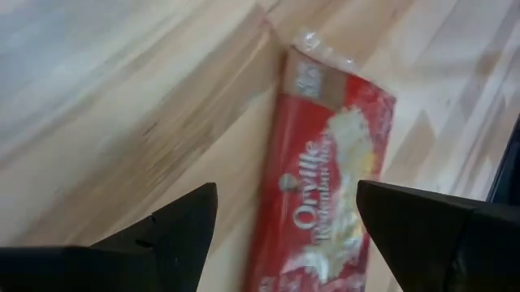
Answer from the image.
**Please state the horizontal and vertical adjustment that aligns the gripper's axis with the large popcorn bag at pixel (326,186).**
Right: 2.9 centimetres, then down: 2.3 centimetres

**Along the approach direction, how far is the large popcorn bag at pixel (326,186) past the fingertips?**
4.9 centimetres

